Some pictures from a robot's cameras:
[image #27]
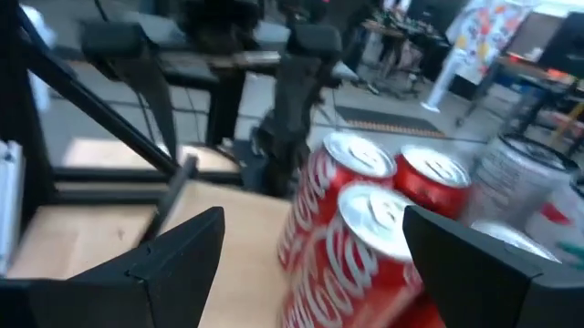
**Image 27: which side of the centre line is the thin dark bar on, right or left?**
Left

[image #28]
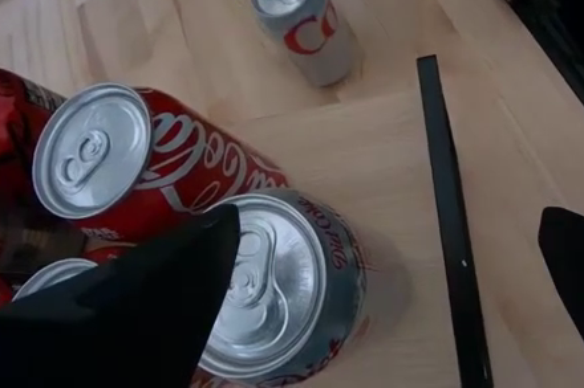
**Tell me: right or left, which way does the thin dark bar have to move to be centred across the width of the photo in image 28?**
Left

